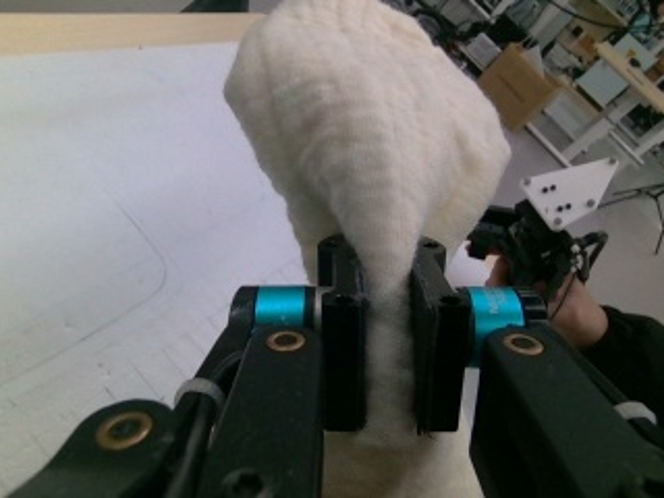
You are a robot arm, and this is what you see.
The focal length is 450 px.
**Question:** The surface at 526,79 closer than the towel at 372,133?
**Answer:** No.

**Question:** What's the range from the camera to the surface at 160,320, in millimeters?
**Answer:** 291 millimetres.

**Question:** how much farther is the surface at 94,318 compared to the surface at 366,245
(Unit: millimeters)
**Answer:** 176 millimetres.

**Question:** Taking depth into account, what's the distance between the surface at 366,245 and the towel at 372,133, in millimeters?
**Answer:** 25 millimetres.

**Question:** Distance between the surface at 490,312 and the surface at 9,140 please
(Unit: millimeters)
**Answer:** 349 millimetres.

